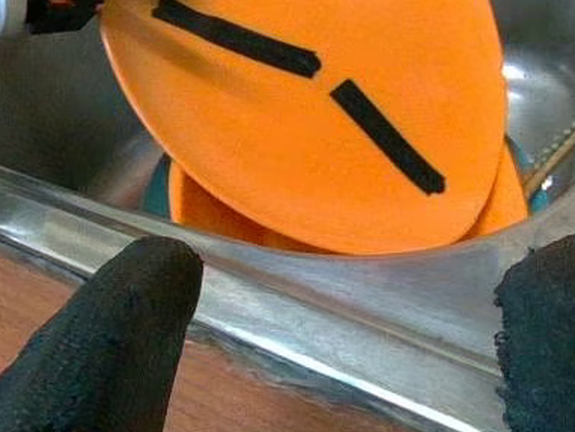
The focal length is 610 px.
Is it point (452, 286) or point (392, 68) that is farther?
point (392, 68)

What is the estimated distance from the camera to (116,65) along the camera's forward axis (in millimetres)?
291

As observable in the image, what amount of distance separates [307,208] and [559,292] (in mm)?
209

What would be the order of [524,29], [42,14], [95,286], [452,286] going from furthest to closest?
[524,29] → [42,14] → [452,286] → [95,286]

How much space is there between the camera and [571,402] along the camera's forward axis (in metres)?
0.078

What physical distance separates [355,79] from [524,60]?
0.187 metres

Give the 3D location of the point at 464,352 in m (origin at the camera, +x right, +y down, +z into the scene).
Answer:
(0.041, 0.032, 0.139)

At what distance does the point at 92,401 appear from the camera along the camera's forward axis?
66 mm

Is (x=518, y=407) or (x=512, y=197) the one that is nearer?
(x=518, y=407)

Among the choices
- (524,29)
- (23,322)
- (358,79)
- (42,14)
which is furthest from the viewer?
(524,29)

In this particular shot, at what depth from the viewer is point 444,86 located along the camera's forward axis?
331 millimetres

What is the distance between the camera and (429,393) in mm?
135

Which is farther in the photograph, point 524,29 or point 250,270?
point 524,29

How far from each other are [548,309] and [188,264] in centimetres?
5.7

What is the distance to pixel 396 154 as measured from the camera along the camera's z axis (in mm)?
319

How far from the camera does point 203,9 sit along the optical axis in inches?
12.87

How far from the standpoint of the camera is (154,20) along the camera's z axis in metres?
0.313

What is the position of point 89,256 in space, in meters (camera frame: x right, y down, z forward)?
(-0.062, 0.013, 0.193)

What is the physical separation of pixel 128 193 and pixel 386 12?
23.1 cm

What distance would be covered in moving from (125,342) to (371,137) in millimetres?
261

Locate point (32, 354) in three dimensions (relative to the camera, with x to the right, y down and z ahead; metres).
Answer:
(-0.029, 0.016, 0.070)

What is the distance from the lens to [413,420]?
0.133 metres

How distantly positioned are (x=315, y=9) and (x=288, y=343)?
24.3cm
